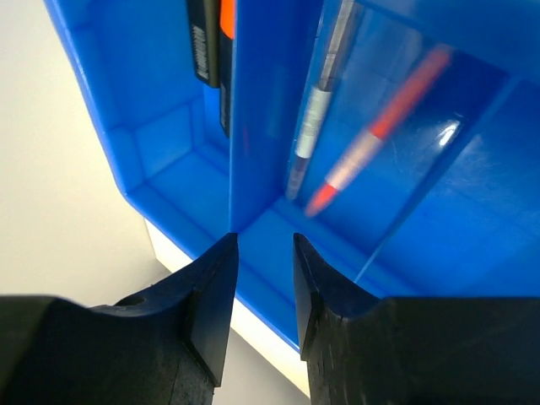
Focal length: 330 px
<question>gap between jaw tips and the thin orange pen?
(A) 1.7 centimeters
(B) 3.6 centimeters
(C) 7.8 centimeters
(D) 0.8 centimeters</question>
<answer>C</answer>
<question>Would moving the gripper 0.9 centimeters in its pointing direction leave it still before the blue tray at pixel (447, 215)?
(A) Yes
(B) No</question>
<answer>A</answer>
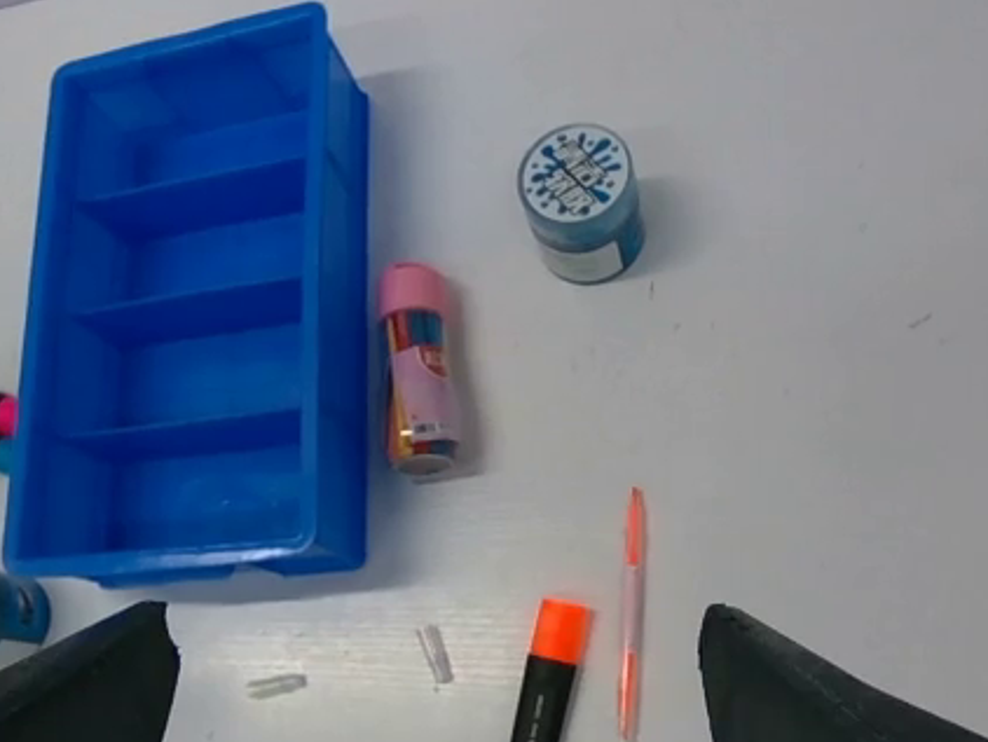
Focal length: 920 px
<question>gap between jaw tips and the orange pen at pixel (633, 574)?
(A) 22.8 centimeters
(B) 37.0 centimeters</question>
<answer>B</answer>
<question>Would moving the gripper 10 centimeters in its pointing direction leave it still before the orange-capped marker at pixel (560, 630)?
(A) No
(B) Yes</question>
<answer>B</answer>
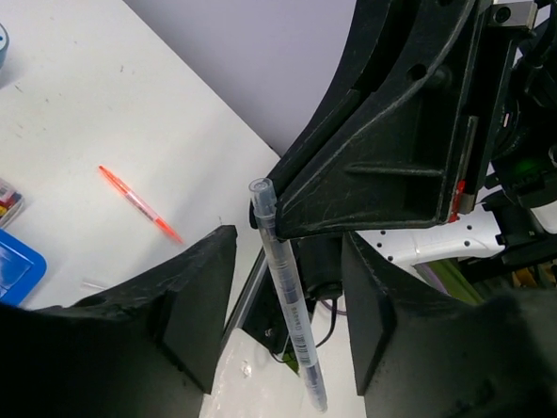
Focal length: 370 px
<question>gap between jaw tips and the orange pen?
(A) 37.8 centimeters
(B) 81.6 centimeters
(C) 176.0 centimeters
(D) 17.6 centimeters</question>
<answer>A</answer>
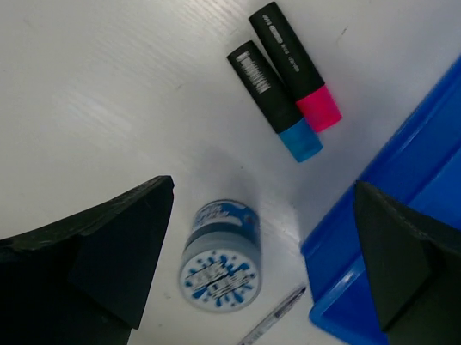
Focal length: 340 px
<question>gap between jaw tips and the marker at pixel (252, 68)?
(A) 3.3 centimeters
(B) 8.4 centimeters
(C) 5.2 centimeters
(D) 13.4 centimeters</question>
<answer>D</answer>
